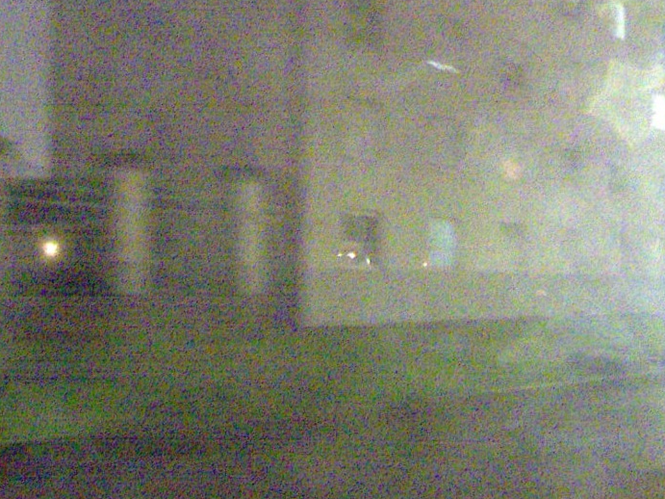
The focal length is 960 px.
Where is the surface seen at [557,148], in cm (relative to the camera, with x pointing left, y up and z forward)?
(-697, 306, 3273)

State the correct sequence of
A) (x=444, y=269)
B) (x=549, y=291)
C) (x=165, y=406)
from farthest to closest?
(x=549, y=291) → (x=444, y=269) → (x=165, y=406)

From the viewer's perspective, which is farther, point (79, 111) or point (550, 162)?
point (550, 162)

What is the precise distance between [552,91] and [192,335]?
60.0ft

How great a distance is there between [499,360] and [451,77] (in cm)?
1381

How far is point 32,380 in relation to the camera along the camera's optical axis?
10.7 m

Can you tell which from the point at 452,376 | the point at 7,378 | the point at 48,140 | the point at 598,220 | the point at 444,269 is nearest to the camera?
the point at 7,378

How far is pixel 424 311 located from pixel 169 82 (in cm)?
919

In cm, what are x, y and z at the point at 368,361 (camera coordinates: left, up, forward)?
(-50, -164, 1491)

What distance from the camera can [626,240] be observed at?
36.8 m

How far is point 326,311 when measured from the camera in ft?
77.2

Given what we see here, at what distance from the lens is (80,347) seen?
50.4ft

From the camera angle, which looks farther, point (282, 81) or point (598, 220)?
point (598, 220)

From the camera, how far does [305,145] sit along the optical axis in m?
23.1

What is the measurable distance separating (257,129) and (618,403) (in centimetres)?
1407

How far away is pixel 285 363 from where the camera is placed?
549 inches

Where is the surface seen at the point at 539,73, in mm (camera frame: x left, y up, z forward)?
(-6222, 5250, 31792)

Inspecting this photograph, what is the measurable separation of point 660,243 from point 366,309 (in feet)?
59.3

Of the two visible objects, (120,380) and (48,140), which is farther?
(48,140)

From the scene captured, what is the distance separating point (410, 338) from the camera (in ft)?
65.2

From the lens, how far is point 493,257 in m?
29.5

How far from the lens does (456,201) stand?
28.0 meters

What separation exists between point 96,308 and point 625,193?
23770 mm
